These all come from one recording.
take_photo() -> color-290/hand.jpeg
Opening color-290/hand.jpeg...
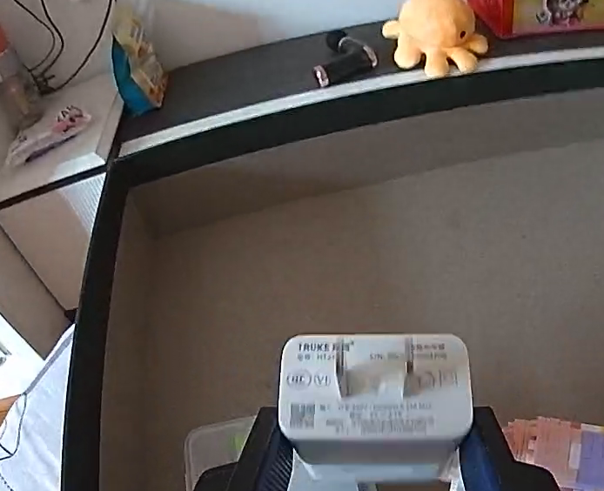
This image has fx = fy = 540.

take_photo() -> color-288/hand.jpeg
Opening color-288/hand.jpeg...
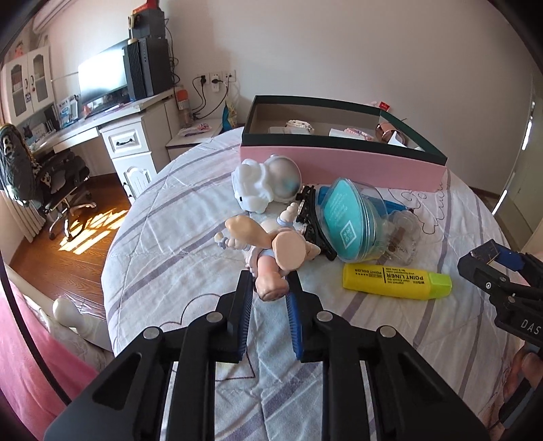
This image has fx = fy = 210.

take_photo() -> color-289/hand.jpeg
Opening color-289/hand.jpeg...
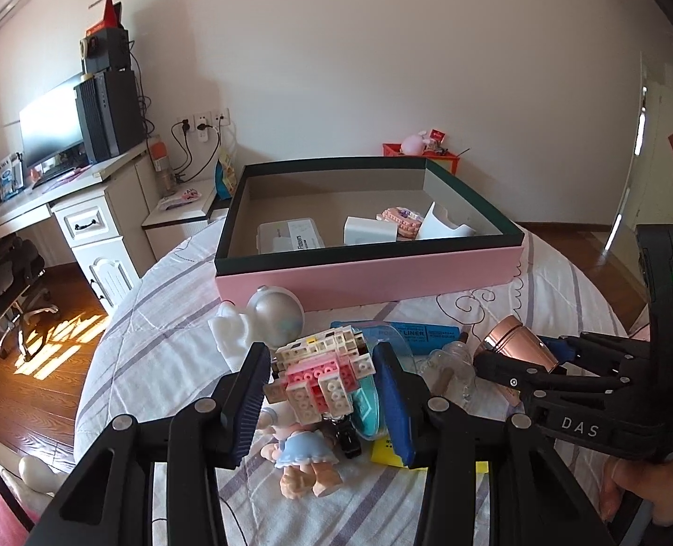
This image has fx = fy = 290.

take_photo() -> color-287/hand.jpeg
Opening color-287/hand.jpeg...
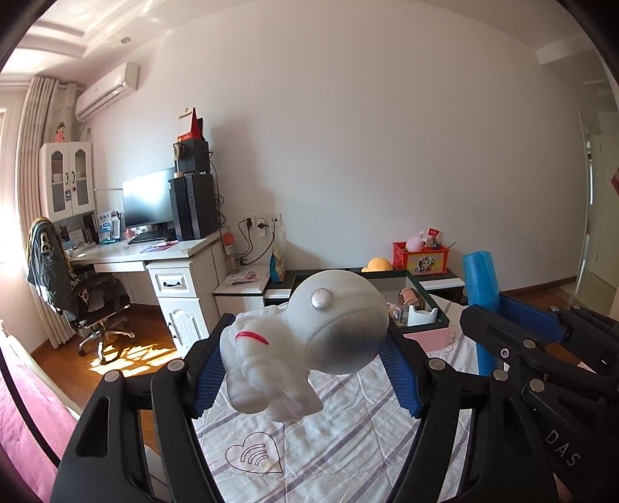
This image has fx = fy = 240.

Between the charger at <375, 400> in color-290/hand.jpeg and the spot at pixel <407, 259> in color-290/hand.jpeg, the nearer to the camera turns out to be the charger at <375, 400> in color-290/hand.jpeg.
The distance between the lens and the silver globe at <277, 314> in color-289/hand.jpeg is 7.5 inches.
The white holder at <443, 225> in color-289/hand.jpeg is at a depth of 10.0 inches.
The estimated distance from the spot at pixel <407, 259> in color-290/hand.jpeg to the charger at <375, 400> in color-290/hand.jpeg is 5.7 inches.
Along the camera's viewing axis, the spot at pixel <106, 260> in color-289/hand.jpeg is 33.9 inches out.
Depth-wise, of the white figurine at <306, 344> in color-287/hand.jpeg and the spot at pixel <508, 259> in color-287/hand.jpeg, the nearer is the white figurine at <306, 344> in color-287/hand.jpeg.
